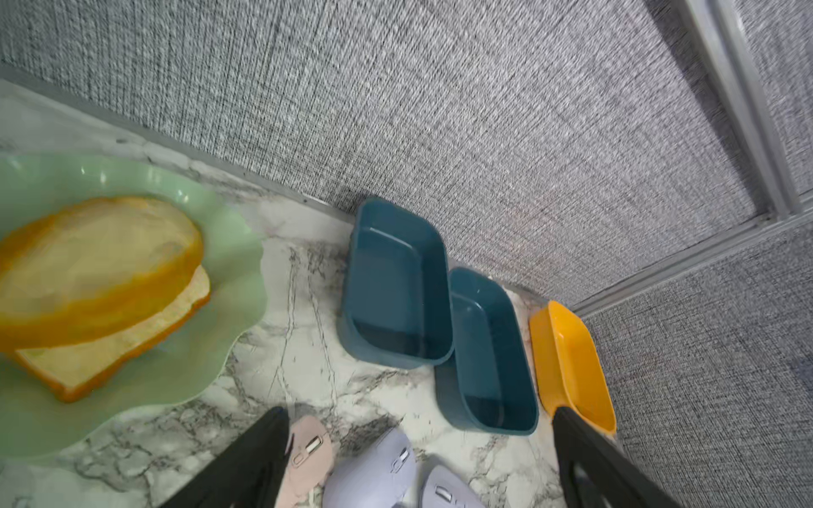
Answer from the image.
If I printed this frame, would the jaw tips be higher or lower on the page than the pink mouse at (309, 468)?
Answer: Higher.
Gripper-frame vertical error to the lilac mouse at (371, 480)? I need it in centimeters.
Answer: 22 centimeters down.
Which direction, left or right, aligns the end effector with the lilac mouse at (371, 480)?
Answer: Left.
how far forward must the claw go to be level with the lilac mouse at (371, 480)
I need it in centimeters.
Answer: About 10 centimeters.
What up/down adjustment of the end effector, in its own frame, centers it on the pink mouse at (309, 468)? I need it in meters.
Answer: 0.19 meters down.
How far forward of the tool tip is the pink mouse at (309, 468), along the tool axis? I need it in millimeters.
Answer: About 88 millimeters.
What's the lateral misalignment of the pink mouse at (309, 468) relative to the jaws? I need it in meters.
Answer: 0.10 meters to the left.
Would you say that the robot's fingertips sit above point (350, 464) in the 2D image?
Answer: Yes.
